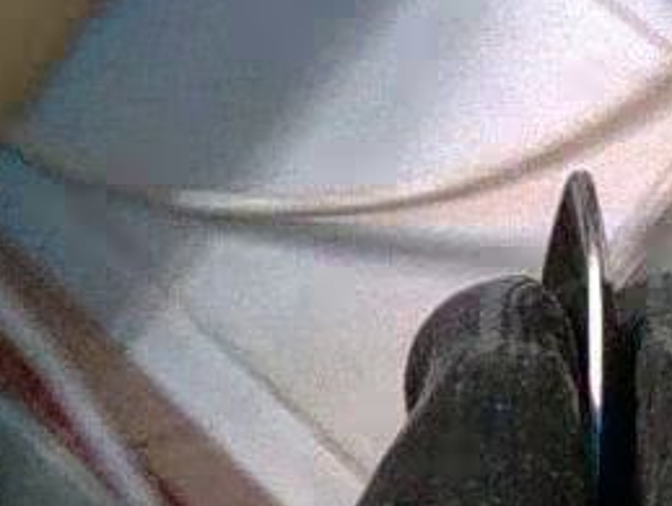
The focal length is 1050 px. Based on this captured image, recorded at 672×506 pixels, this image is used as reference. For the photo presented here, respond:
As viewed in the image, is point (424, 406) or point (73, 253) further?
point (73, 253)

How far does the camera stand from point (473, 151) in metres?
0.469

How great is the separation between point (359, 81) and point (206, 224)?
0.323ft

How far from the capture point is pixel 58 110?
1.739ft

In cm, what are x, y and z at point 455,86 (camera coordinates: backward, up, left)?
(-47.4, 7.6, -5.5)

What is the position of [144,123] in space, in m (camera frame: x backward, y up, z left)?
(-0.517, 0.062, 0.091)

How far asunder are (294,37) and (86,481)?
0.220m

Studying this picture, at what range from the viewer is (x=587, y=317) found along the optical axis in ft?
0.283

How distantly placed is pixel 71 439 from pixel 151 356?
0.087 meters

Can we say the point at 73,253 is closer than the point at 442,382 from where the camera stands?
No

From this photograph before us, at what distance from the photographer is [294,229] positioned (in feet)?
1.610

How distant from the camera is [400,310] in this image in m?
0.474

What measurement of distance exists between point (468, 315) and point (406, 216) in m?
0.392

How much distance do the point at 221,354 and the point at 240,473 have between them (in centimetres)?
5.6

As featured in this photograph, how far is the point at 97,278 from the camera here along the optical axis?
0.517 metres

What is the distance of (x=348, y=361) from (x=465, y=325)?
15.78 inches

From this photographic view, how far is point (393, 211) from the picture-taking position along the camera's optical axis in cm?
47.6

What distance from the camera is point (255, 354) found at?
19.42 inches

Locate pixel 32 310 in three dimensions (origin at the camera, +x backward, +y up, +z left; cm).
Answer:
(-48.6, -2.5, 13.3)

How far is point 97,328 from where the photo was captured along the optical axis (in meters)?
0.513
